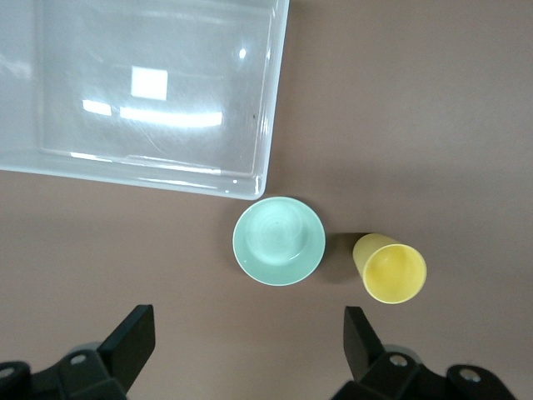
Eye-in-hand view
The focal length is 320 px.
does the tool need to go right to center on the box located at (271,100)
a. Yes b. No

a

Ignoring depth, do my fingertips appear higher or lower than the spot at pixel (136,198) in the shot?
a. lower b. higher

a

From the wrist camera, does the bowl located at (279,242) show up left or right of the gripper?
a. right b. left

a

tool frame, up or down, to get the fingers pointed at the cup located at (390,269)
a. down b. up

a

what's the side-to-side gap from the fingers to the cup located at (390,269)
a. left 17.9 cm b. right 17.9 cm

b

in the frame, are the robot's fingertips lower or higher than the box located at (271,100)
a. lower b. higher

a

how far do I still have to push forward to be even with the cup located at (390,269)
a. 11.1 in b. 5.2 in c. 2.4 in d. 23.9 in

a

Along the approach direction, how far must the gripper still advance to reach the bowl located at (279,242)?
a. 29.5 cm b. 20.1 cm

a

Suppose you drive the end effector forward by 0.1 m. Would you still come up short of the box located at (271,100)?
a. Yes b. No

a

